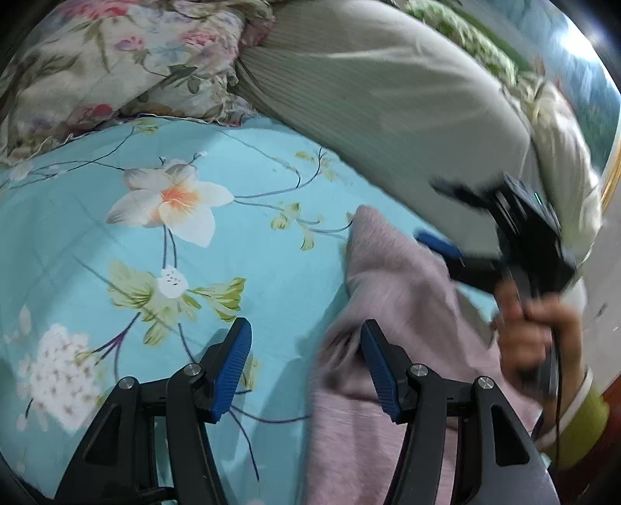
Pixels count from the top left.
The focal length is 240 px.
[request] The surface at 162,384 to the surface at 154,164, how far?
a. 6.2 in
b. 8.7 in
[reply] b
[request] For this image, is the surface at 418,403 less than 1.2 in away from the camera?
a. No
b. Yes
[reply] a
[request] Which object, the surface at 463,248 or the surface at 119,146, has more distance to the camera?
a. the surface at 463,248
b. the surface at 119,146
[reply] a
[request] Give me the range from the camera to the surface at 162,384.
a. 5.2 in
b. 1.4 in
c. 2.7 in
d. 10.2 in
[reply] c
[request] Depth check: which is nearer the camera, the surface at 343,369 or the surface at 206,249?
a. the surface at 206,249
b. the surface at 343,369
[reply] b
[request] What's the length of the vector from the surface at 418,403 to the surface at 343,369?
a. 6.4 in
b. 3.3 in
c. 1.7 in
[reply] b
